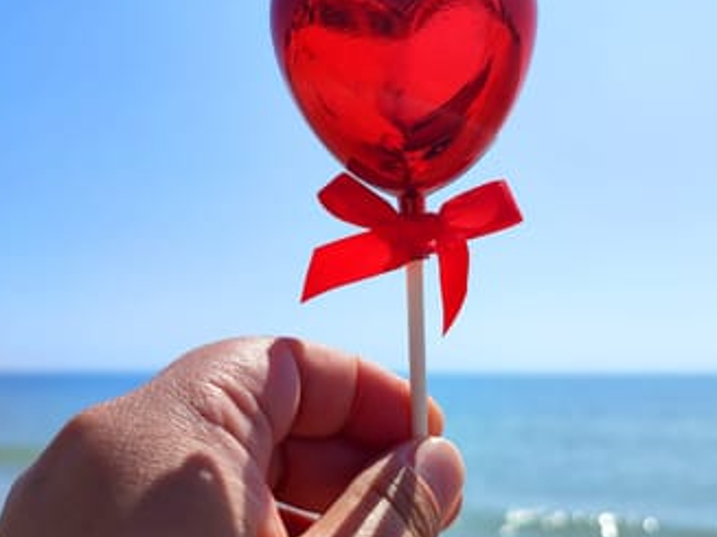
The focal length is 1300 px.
Find the distance between the red heart lollipop and the camera.
A. 29.6 cm B. 19.2 cm C. 45.4 cm
A
Depth ordering question: the spot at (165, 483) in front of the red ribbon bow relative to the camera?
A. No B. Yes
B
Need depth of the spot at (415, 95) from the camera.
A. 6.9 cm B. 62.4 cm C. 14.4 cm D. 29.9 cm
D
How far back from the lens is the spot at (419, 95)?
A. 29.9 cm B. 15.3 cm
A
Distance from camera to the spot at (371, 58): does it exceed 13 cm?
A. No B. Yes
B
